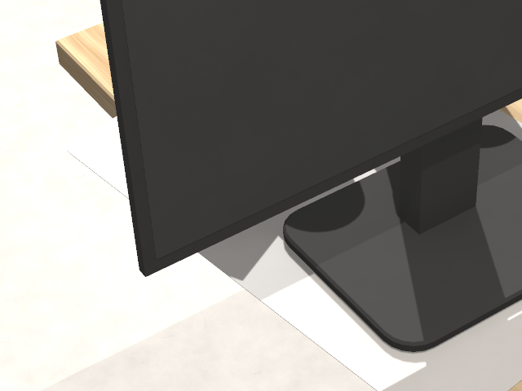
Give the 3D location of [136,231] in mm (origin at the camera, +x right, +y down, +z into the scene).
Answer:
(-77, 23, 858)

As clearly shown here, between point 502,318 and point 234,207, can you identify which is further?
point 502,318

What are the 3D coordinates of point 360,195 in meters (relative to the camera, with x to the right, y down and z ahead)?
(0.078, 0.000, 1.075)

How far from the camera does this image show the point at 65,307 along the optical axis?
90.62 inches

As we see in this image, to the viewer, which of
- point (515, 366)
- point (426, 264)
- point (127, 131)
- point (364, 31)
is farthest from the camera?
point (426, 264)

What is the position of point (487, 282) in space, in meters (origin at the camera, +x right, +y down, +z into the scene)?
(0.164, 0.063, 0.998)

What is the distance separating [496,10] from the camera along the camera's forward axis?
0.93 meters

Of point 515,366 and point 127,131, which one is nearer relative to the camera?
point 127,131

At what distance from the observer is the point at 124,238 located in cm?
242.4

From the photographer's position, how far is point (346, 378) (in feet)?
7.08

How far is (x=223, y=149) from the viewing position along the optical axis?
0.85 meters

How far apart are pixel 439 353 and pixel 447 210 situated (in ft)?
0.42

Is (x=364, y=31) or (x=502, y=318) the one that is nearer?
(x=364, y=31)

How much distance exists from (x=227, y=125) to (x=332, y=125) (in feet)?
0.28

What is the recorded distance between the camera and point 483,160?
1.10 m

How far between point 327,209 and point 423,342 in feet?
0.51

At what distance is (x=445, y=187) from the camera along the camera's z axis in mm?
1025

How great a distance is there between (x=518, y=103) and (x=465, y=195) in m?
0.16

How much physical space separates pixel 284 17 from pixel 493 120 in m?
0.38

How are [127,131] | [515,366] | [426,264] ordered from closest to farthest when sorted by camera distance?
[127,131]
[515,366]
[426,264]

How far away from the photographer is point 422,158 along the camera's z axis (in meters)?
0.99

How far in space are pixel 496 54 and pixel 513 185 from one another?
6.06 inches

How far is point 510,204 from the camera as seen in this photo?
3.478 feet
